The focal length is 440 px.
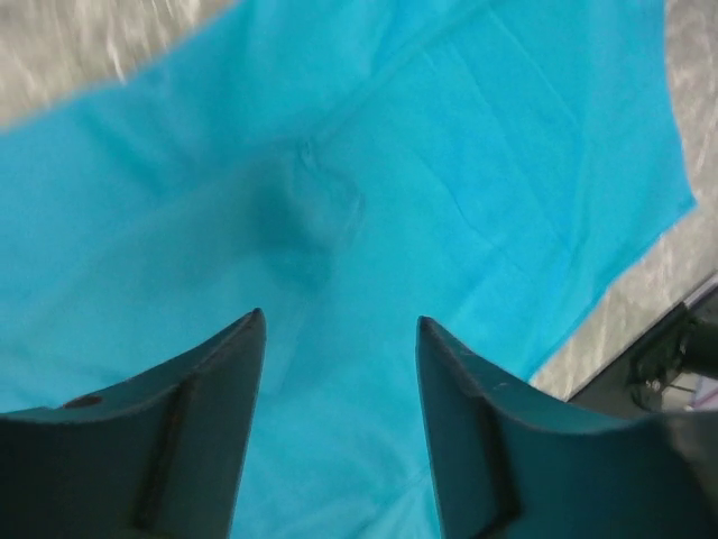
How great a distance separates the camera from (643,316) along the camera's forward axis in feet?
1.567

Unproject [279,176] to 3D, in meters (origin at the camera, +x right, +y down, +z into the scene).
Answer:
(-0.043, -0.053, 0.244)

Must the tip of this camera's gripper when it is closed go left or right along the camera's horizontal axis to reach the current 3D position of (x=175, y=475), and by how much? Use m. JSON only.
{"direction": "left", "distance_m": 0.027}

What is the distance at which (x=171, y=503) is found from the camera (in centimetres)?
7.7

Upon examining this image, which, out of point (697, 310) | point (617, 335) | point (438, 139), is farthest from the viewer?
point (697, 310)

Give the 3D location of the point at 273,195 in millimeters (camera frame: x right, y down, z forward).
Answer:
(-47, -42, 244)

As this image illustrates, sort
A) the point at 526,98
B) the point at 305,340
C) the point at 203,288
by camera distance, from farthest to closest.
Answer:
the point at 526,98
the point at 305,340
the point at 203,288

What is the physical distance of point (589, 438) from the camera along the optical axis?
0.043m

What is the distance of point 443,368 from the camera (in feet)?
0.334

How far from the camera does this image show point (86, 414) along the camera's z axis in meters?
0.064

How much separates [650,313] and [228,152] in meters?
0.483

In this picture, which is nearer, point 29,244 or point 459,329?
point 29,244

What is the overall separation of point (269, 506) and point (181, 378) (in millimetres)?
234

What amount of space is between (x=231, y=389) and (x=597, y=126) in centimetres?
39.3

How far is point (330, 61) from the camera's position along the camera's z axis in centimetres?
24.9

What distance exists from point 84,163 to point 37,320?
77 mm

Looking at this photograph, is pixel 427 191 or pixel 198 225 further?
pixel 427 191

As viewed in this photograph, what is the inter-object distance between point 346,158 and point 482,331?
0.180 m

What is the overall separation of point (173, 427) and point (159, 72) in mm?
191

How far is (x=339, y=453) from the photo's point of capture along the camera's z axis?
0.989ft

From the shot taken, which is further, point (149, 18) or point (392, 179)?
point (392, 179)

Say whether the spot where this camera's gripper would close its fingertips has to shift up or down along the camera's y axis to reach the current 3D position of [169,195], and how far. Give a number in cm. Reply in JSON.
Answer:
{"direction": "up", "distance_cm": 5.6}

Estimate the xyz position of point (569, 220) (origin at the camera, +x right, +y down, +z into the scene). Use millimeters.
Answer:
(185, -45, 382)

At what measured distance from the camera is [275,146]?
0.240m

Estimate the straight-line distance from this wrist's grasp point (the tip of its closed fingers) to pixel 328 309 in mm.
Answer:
128

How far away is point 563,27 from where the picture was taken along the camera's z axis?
34.0cm

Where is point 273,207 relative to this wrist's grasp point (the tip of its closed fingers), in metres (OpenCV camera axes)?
(-0.041, -0.054, 0.096)
